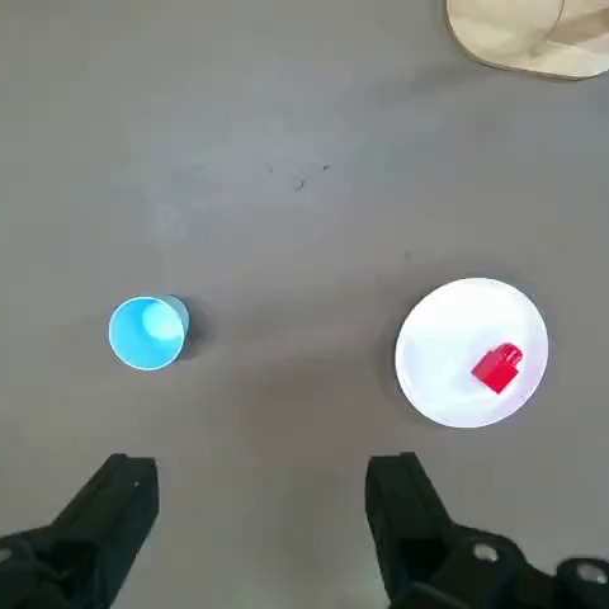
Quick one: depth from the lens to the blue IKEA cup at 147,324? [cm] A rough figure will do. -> approx. 57cm
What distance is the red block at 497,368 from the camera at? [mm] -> approx. 576mm
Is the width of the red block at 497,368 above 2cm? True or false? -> true
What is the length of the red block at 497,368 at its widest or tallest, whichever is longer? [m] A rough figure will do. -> approx. 0.05m
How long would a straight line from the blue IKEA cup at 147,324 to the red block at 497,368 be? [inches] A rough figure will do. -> approx. 16in
